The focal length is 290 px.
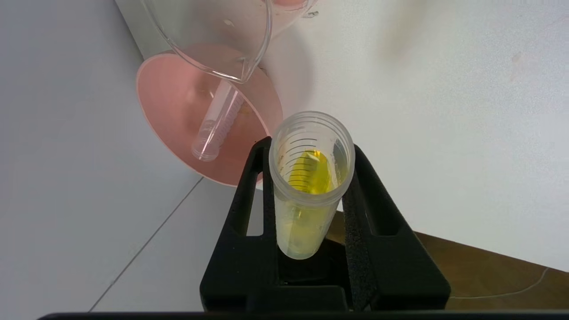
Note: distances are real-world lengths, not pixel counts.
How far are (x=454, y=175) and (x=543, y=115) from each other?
8.8cm

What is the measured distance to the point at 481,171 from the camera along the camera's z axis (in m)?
0.263

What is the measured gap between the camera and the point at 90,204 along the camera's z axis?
32.3cm

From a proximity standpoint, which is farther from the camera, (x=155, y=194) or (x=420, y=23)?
(x=155, y=194)

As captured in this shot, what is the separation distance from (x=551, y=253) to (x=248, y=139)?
0.340 m

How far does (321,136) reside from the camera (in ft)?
0.388

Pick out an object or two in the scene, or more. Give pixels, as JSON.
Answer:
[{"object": "emptied clear tube", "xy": [217, 122]}]

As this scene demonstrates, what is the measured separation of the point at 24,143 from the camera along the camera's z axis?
25.7 cm

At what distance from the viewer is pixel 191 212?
481 millimetres

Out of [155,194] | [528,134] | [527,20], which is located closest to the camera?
[527,20]

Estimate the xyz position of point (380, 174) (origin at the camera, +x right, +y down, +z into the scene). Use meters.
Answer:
(0.111, 0.019, 0.322)

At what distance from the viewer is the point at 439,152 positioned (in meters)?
0.269

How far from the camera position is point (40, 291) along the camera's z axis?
29.3cm

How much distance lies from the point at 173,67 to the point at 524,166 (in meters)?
0.327

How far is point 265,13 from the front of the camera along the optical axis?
0.233 meters

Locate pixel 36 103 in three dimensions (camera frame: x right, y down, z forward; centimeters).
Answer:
(-22.4, -5.0, 26.0)

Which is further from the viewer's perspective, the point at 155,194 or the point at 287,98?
the point at 155,194

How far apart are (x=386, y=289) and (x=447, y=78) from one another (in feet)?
0.690
